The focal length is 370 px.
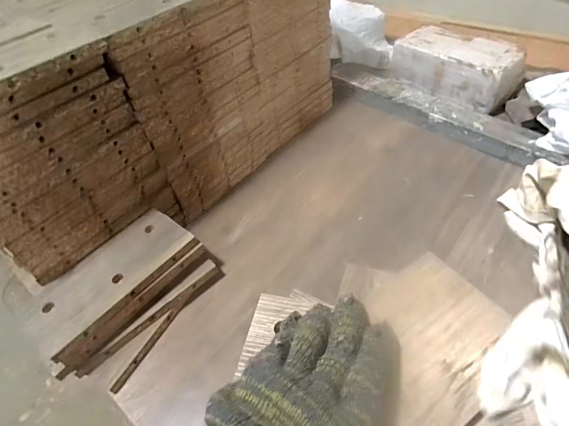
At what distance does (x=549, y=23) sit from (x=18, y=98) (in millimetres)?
1132

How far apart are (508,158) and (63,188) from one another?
0.666 meters

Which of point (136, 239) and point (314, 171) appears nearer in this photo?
point (136, 239)

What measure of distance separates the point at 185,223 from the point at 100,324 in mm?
216

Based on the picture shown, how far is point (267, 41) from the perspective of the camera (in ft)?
1.878

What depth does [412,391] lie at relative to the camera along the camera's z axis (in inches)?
8.97

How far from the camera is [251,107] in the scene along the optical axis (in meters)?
0.608

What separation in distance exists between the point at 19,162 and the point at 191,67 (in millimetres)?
233

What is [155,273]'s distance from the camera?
1.521 feet

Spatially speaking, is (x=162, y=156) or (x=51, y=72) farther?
(x=162, y=156)

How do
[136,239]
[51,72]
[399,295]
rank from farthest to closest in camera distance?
[136,239] > [51,72] > [399,295]

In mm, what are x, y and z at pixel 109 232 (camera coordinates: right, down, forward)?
(-236, 25, 495)

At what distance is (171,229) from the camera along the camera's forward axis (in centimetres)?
51.0

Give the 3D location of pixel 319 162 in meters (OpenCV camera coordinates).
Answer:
(0.066, -0.095, 0.683)

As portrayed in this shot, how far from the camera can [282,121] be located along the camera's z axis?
70.8 centimetres

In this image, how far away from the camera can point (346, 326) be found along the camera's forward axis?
0.240 meters

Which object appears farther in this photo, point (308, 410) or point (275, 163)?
point (275, 163)

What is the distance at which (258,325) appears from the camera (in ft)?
1.089

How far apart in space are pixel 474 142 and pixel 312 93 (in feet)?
1.019

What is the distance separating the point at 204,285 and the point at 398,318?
31.8 cm

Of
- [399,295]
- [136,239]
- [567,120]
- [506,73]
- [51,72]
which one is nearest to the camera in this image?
[399,295]

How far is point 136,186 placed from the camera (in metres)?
0.501

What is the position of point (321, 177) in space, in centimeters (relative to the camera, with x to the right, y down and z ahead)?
(6.5, -6.3, 65.4)
